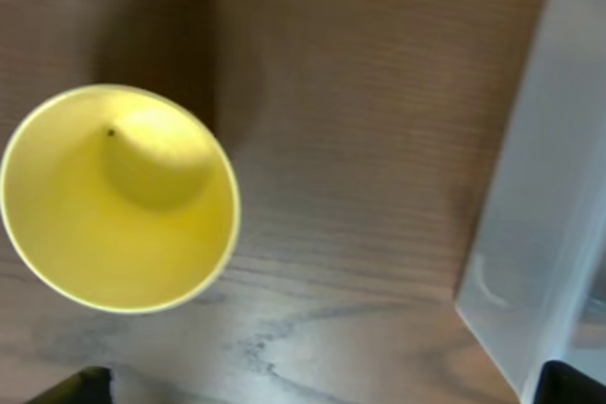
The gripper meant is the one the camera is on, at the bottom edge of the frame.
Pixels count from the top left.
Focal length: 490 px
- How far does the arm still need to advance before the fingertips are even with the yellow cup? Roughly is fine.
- Ignoring sideways offset, the yellow cup is ahead of the fingertips along the tool axis by 140 mm.
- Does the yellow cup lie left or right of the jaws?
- In the photo, the yellow cup is found to the left of the gripper.
